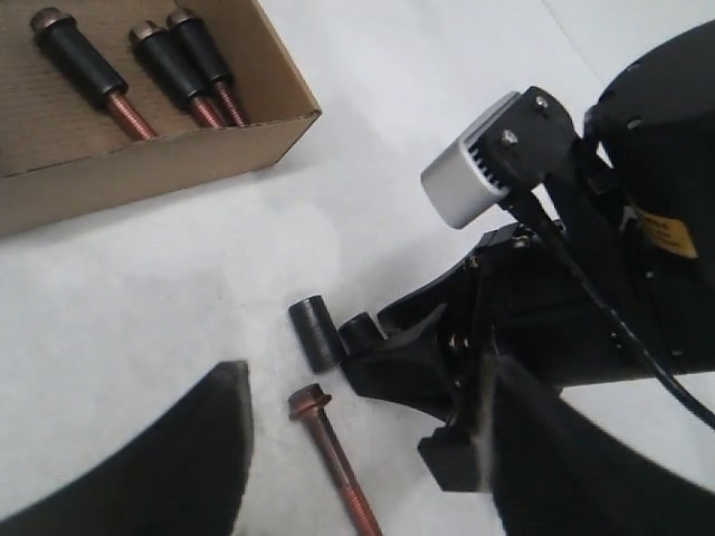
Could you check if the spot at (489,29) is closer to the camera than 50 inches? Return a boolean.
True
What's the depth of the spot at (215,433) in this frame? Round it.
Around 3 inches.
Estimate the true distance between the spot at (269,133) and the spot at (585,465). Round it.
Around 9 inches.
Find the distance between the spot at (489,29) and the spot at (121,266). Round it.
Around 18 inches.
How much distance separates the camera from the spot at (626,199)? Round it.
Around 7 inches.
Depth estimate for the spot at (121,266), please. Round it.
Around 9 inches.
